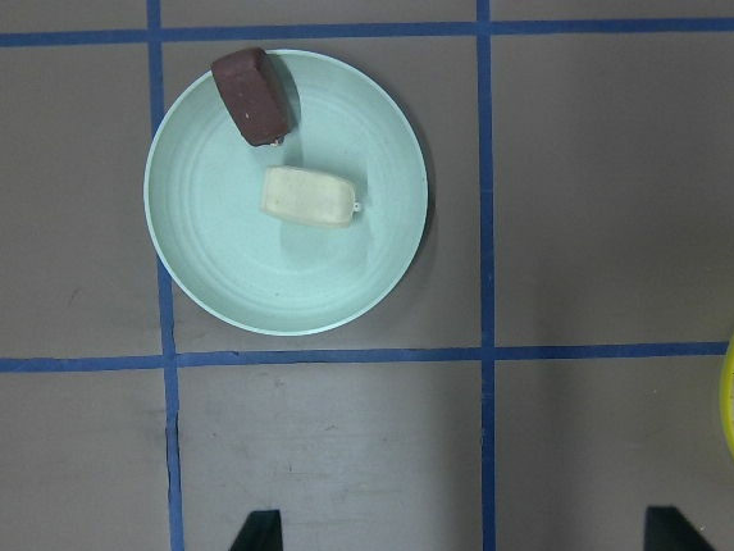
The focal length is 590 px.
(1) Left or right of the claw is the plate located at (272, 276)?
Solution: Pretty sure it's left.
(2) which way in the cam pic up or down so the jaws face the plate
Solution: The gripper should go up.
(3) Could you estimate how far the plate is from the camera, in centimetres?
Solution: It's 44 cm away.
